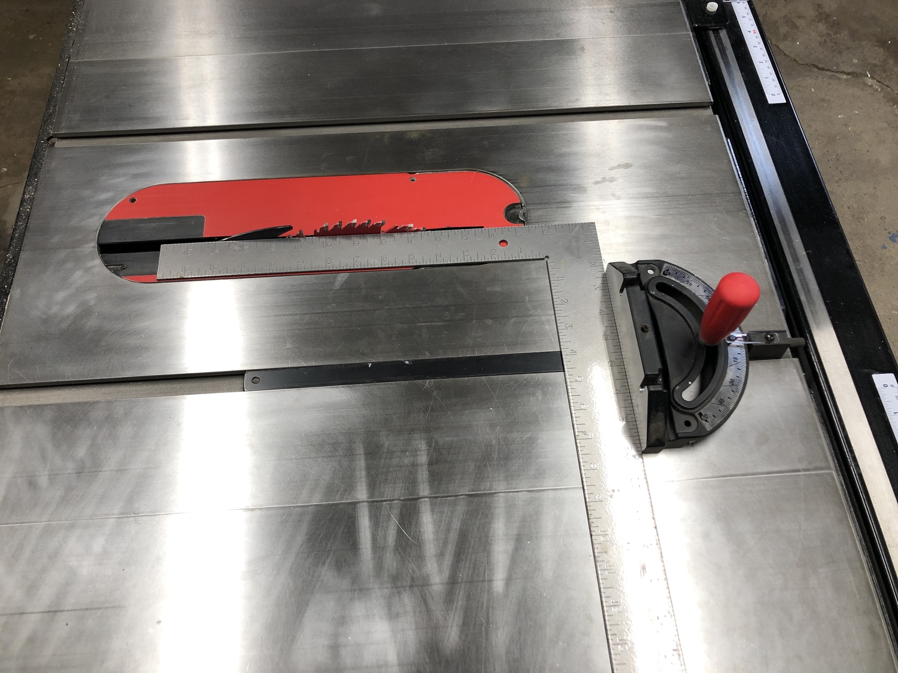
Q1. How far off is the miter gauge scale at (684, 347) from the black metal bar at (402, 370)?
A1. 0.240 m.

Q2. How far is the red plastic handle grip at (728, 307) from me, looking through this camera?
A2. 0.543 m.

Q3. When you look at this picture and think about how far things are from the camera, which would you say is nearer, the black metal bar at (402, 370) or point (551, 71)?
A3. The black metal bar at (402, 370).

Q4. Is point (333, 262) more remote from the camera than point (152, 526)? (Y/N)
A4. Y.

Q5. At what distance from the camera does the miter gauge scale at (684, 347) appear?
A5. 0.601 m.

